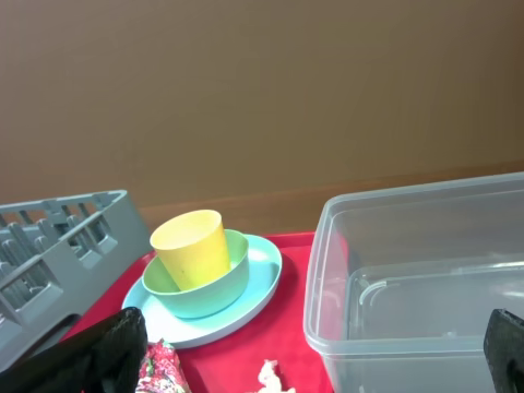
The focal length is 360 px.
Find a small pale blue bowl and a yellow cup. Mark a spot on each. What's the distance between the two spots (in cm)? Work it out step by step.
Small pale blue bowl: at (199, 301), depth ≈ 35.1 cm
Yellow cup: at (189, 241), depth ≈ 34.9 cm
Offset across the image ≈ 6.1 cm
Depth offset = 35.1 - 34.9 = 0.2 cm
Distance = √(offset across the image² + depth offset²) = √(6.1² + 0.2²) = 6.1 cm
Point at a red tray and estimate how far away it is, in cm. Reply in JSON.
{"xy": [223, 364], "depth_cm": 31.7}
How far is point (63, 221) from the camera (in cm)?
54.9
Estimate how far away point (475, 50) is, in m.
0.512
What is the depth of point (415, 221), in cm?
34.6
